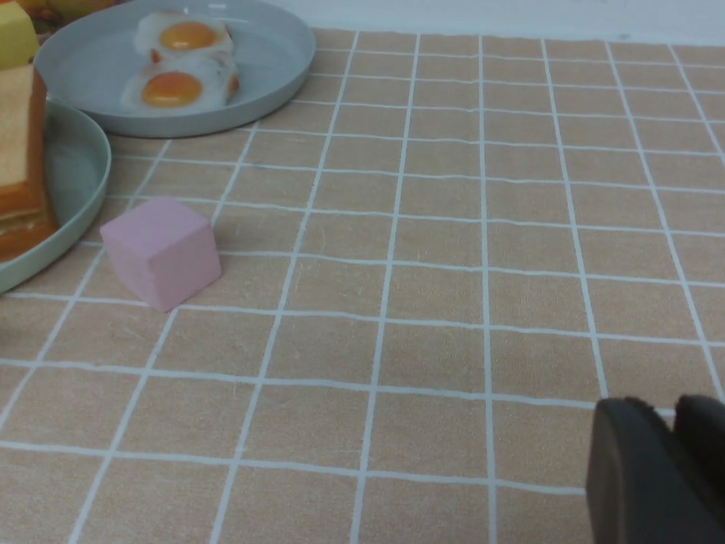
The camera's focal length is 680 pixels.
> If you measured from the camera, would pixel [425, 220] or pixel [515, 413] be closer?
pixel [515, 413]
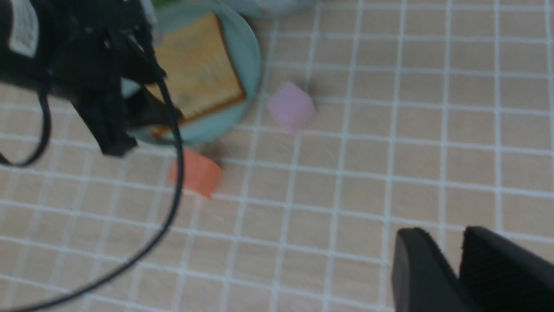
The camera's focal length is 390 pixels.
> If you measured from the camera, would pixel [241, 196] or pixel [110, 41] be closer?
pixel [110, 41]
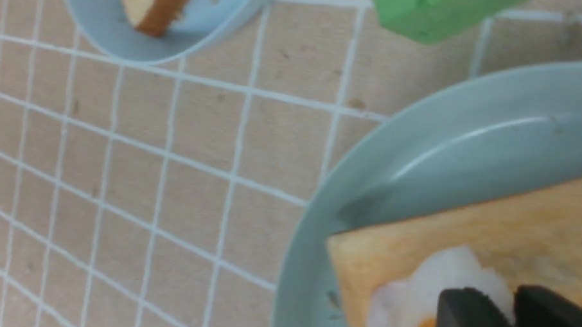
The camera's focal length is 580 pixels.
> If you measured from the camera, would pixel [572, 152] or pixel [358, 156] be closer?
pixel [572, 152]
